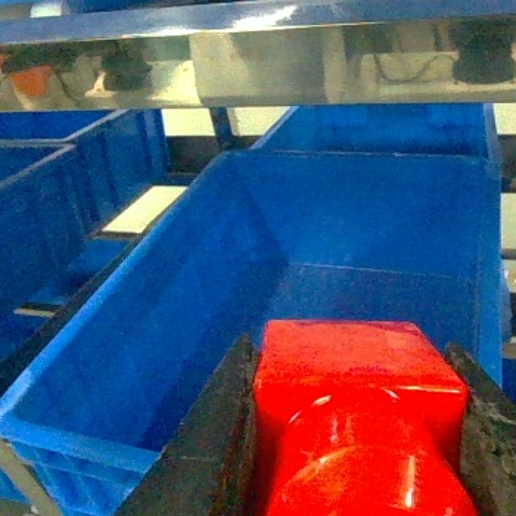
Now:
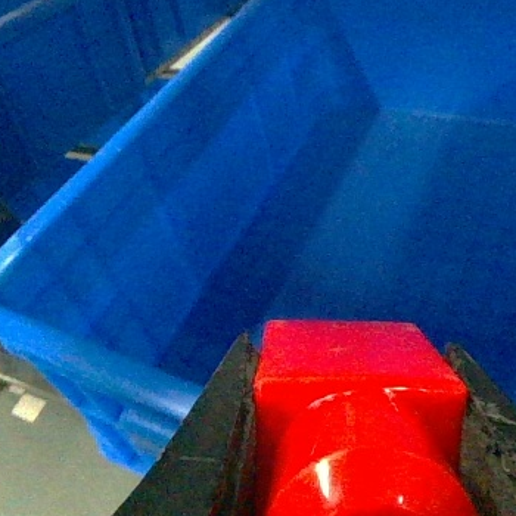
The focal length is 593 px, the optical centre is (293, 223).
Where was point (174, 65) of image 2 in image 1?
[105, 228]
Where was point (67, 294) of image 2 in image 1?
[62, 414]
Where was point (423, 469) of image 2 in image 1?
on the gripper
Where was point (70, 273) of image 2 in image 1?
[65, 397]
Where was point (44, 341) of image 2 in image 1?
[66, 439]
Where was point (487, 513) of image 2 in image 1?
on the gripper
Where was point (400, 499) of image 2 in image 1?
moved
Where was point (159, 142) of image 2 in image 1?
[128, 295]
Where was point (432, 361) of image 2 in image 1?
on the gripper
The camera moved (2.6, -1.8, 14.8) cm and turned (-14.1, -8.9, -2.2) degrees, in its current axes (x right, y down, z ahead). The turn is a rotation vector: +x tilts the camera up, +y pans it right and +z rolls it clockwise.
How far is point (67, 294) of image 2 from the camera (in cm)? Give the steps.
In image 1: (62, 414)
Lens distortion: small
Without the rotation = (62, 414) rotated by (14.1, 8.9, 2.2) degrees = (167, 250)
Parallax in x = 167 - 67 = 100 px
Pixels from centre = 167 - 293 = -126 px
Depth = (focal length * move right - pixels from centre * move ahead) / parallax = (593 * 2.6 - (-126) * 14.8) / 100 = (1541.8 - (-1864.8)) / 100 = 3406.6 / 100 = 34.1 cm
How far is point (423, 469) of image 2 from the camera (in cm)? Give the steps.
In image 1: it moves with the camera, so can't triangulate
Depth by eye ≈ 6.9 cm
